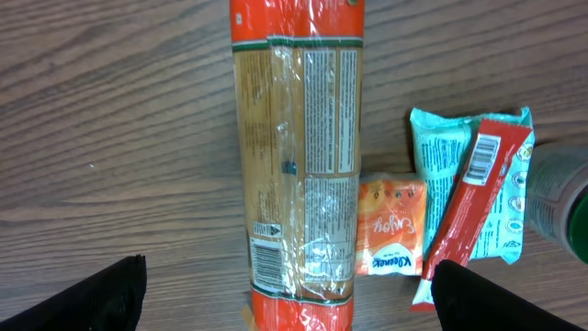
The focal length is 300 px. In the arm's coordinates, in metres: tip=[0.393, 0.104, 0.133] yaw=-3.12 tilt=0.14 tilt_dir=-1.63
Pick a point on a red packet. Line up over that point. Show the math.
Red packet: at (501, 138)
Where the gripper would land: (290, 171)
Offset right in the picture ≈ 0.133 m
Offset up in the picture ≈ 0.023 m
Picture right, in the arm's axes = (cos(yaw), sin(yaw)) = (cos(-3.12), sin(-3.12)) = (-1.000, -0.022)
Picture up, in the arm's axes = (-sin(yaw), cos(yaw)) = (0.022, -1.000)
Move = offset right × picture right + offset up × picture up = 0.133 × (-1.000, -0.022) + 0.023 × (0.022, -1.000) = (-0.132, -0.026) m
New position = tip + move = (0.393, 0.104) + (-0.132, -0.026) = (0.261, 0.078) m
Length of the move = √((-0.132)² + (-0.026)²) = 0.135 m
Lined up before the move (within 0.02 m)? 0.135 ≥ 0.02, so no
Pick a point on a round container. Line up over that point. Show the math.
Round container: at (556, 214)
Where the gripper would land: (290, 171)
Offset right in the picture ≈ 0.161 m
Offset up in the picture ≈ -0.019 m
Picture right, in the arm's axes = (cos(yaw), sin(yaw)) = (cos(-3.12), sin(-3.12)) = (-1.000, -0.022)
Picture up, in the arm's axes = (-sin(yaw), cos(yaw)) = (0.022, -1.000)
Move = offset right × picture right + offset up × picture up = 0.161 × (-1.000, -0.022) + (-0.019) × (0.022, -1.000) = (-0.161, 0.015) m
New position = tip + move = (0.393, 0.104) + (-0.161, 0.015) = (0.232, 0.119) m
Length of the move = √((-0.161)² + 0.015²) = 0.162 m
Lined up before the move (within 0.02 m)? 0.162 ≥ 0.02, so no
